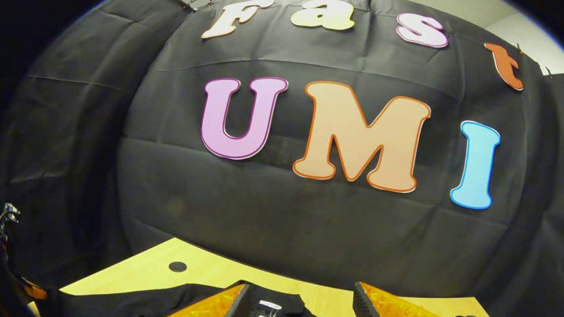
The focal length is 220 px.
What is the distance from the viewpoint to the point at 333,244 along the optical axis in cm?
57.8

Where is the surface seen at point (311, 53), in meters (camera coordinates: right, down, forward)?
(0.083, -0.393, 0.625)

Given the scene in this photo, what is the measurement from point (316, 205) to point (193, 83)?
66.1 cm

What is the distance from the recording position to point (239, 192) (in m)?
0.66

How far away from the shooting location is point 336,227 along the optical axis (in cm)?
58.0

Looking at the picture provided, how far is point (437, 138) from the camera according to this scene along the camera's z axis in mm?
515

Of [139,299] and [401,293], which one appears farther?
[401,293]

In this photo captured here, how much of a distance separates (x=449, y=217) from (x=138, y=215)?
119.5cm

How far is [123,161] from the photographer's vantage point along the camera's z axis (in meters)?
0.83

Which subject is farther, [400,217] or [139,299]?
[400,217]

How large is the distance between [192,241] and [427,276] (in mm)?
847

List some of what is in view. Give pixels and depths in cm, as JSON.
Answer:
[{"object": "collar", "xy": [272, 313], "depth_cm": 36.8}]

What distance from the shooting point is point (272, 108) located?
2.095 ft

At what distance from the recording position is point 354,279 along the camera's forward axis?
0.55m

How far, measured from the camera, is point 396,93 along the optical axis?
0.56 metres

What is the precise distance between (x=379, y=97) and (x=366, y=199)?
34.1 centimetres

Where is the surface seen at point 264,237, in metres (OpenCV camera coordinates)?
(-0.056, 0.276, 0.638)

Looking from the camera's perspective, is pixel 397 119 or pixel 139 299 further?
pixel 397 119
